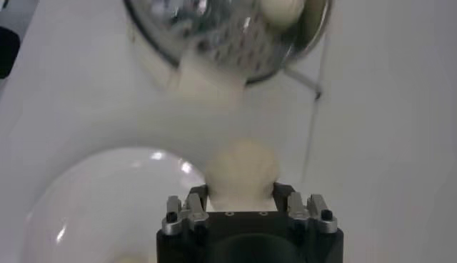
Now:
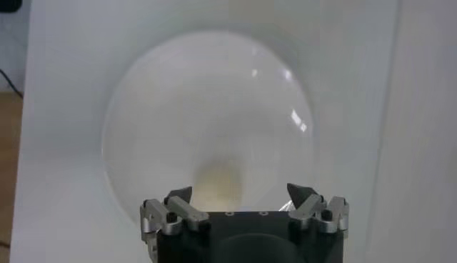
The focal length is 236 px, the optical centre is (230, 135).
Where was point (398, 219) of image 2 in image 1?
out of view
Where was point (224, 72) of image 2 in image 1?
[147, 174]
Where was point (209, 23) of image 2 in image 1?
[141, 134]
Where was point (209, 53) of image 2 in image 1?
[135, 160]
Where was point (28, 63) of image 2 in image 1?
out of view
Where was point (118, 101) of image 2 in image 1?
[47, 197]
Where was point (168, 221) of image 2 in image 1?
on the gripper
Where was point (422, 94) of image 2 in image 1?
[332, 194]
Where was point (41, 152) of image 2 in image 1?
out of view
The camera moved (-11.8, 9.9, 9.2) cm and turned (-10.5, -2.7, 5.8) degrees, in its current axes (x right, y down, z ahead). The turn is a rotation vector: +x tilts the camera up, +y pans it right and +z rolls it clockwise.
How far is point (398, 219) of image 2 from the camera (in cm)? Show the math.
Match in image 1: out of view, so can't triangulate
Depth ≈ 50.1 cm
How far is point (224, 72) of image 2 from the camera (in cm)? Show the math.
Match in image 1: (147, 174)
Lens distortion: small
Corrected for the turn = (147, 174) rotated by (10.5, 2.7, -5.8) degrees = (163, 138)
Disparity in y = 138 - 72 = 66 px
Pixels from centre = 138 - 135 = 3 px
Depth = (focal length * move down - pixels from centre * move ahead) / disparity = (236 * 9.9 - 3 * 9.2) / 66 = (2336.4 - 27.6) / 66 = 2308.8 / 66 = 35.0 cm
